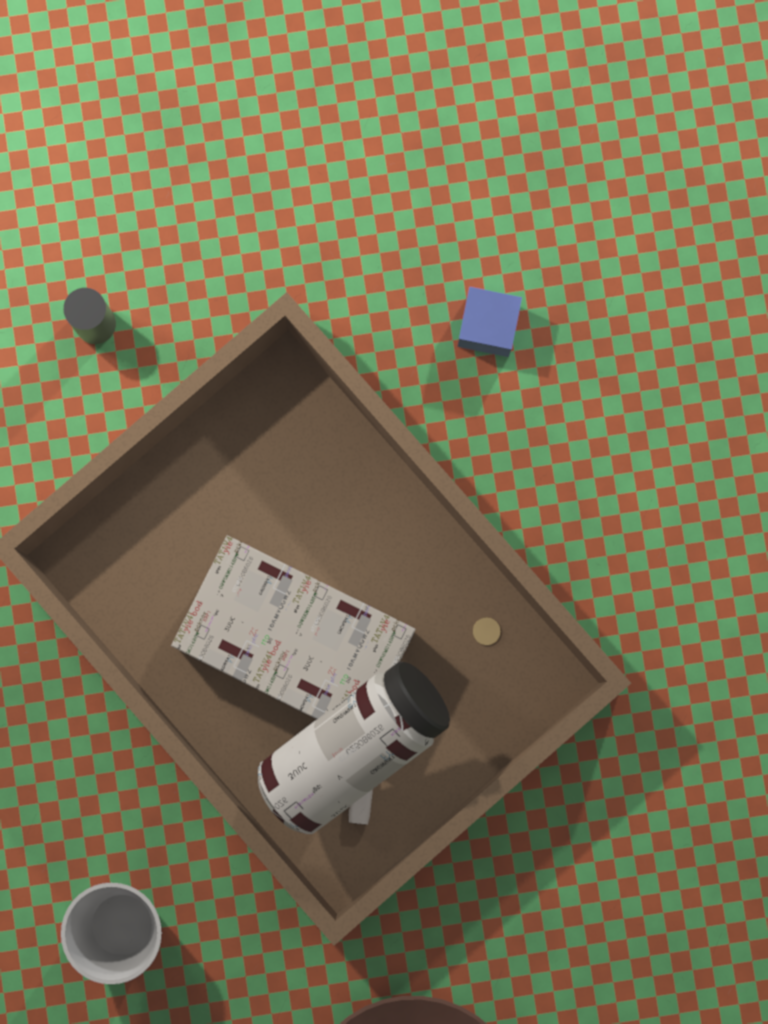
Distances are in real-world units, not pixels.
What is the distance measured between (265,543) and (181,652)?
0.109 metres

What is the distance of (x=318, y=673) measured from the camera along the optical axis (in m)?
1.887

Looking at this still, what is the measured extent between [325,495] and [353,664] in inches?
5.96

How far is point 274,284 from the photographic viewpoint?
198.0 cm

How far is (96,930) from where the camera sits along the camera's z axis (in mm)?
1932

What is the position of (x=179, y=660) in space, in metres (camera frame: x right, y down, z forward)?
(-0.162, 0.117, 1.951)

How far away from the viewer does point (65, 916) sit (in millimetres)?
1856

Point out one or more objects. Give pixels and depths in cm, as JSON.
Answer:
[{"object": "cylinder", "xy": [89, 315], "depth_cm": 190.4}, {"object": "cup", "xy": [111, 933], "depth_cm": 193.2}]

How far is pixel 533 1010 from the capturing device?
76.02 inches

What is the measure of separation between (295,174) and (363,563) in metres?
0.319

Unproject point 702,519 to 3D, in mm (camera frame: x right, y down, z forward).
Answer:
(253, 6, 1965)

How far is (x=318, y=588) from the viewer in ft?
6.211

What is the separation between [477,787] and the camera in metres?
1.943

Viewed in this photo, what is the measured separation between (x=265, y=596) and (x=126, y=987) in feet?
1.079

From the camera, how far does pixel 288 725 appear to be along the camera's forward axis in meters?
1.947
